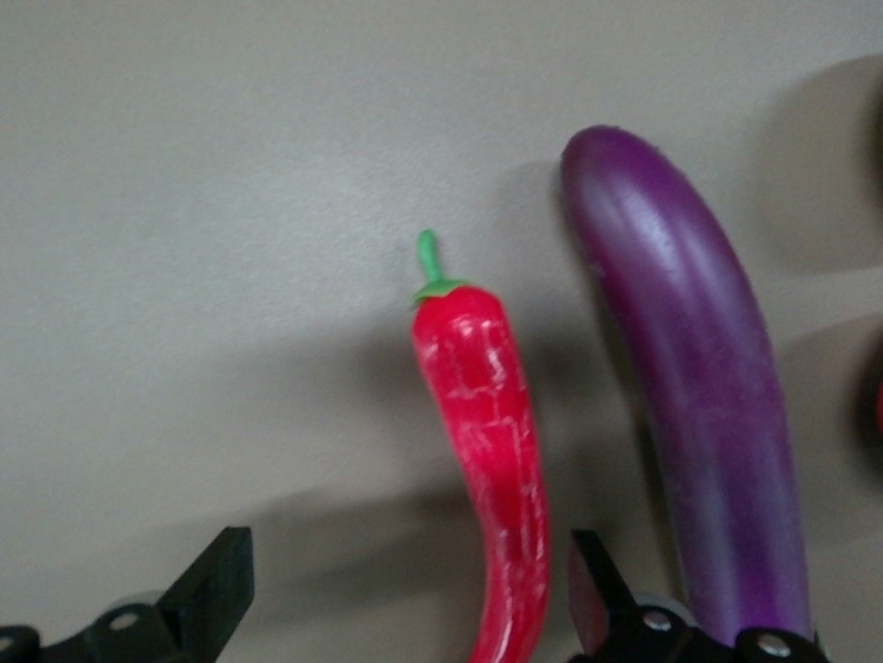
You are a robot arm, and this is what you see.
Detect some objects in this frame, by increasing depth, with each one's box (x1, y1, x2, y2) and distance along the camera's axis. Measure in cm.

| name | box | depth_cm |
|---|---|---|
| purple eggplant | [560, 127, 813, 645] | 15.0 |
| red chili pepper | [413, 231, 550, 663] | 15.6 |

